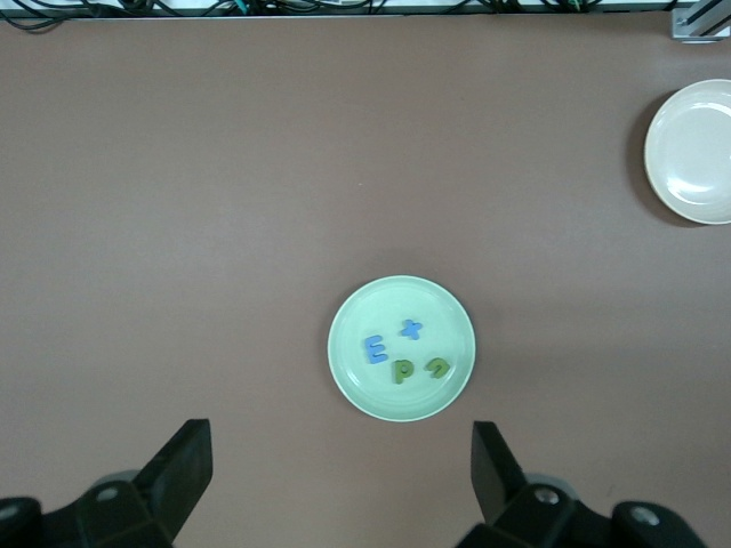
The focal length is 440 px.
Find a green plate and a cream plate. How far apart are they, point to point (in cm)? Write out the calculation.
Green plate: pixel (402, 333), depth ≈ 62.3 cm
Cream plate: pixel (689, 136), depth ≈ 62.2 cm
Difference in the image plane ≈ 49.4 cm
Depth difference = 62.3 − 62.2 = 0.1 cm
Total distance = √(difference in the image plane² + depth difference²) = √(49.4² + 0.1²) = 49.4 cm
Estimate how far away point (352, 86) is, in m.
0.62
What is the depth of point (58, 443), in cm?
62.3
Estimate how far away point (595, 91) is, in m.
0.63
